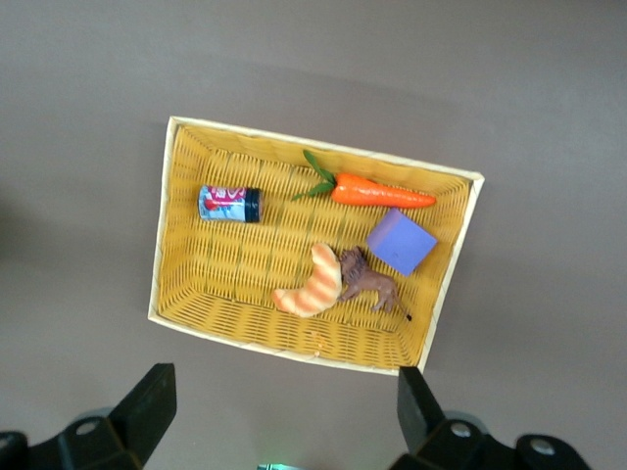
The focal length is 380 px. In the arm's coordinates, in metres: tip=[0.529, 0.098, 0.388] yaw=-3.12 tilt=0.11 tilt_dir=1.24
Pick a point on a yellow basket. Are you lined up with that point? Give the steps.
Yellow basket: at (218, 269)
Going straight down, the gripper lands at: (315, 219)
Gap right in the picture: about -0.145 m
Gap up in the picture: about -0.076 m
Picture right, in the arm's axes = (cos(yaw), sin(yaw)) = (cos(-3.12), sin(-3.12)) = (-1.000, -0.022)
Picture up, in the arm's axes = (-sin(yaw), cos(yaw)) = (0.022, -1.000)
Move = gap right * picture right + gap up * picture up = -0.145 * (-1.000, -0.022) + (-0.076) * (0.022, -1.000) = (0.143, 0.079) m
Target = tip + move = (0.529, 0.098) + (0.143, 0.079) = (0.672, 0.177) m
Distance to move = sqrt(0.143^2 + 0.079^2) = 0.163 m
Lined up (within 0.02 m)? 0.163 >= 0.02, so no
